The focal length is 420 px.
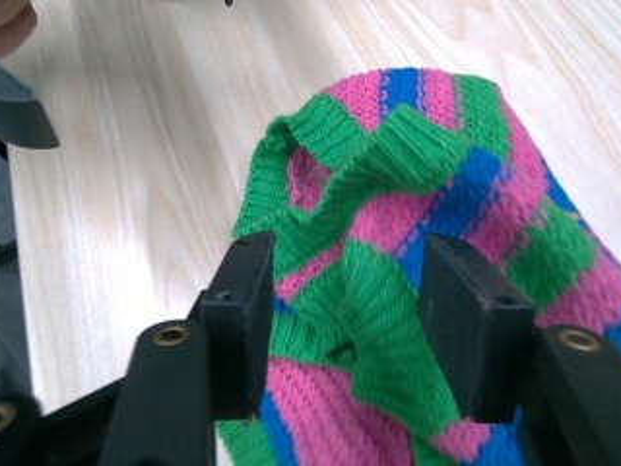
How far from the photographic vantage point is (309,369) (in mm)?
152

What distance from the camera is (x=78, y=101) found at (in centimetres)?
22.9

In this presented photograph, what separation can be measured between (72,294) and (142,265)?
3.4 cm

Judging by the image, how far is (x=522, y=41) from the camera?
0.20 meters

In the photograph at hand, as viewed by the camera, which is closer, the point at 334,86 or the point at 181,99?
the point at 334,86

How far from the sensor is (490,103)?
0.16m

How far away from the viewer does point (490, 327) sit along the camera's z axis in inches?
2.68

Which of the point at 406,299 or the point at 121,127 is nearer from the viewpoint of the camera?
the point at 406,299

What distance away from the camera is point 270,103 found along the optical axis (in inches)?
8.29

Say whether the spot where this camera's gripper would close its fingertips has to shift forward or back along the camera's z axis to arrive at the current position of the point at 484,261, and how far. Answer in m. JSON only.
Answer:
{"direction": "back", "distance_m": 0.029}

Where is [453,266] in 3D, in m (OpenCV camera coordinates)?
(0.028, 0.007, 0.082)

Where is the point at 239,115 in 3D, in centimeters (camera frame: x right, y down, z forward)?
(-3.5, -5.9, 21.0)

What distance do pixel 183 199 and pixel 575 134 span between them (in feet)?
0.58

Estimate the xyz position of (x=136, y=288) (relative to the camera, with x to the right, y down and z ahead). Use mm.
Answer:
(-76, 24, 182)

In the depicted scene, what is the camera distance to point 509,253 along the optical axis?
10.1cm

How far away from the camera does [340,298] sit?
142mm

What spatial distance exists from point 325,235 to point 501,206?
0.190 ft

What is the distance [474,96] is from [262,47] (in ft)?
0.39

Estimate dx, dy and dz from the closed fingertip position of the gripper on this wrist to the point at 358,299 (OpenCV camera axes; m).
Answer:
(0.006, 0.013, 0.009)

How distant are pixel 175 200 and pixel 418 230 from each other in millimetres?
123

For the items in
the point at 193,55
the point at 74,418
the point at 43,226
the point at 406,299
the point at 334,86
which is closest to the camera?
the point at 74,418

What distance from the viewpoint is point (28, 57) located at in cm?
24.8

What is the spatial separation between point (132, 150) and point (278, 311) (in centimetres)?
11.8

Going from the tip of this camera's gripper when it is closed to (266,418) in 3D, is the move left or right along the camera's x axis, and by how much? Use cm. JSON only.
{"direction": "left", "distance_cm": 2.3}

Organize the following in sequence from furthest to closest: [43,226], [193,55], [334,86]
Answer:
[193,55] > [43,226] > [334,86]

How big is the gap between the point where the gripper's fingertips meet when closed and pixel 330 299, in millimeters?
37

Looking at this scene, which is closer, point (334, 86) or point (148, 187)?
point (334, 86)
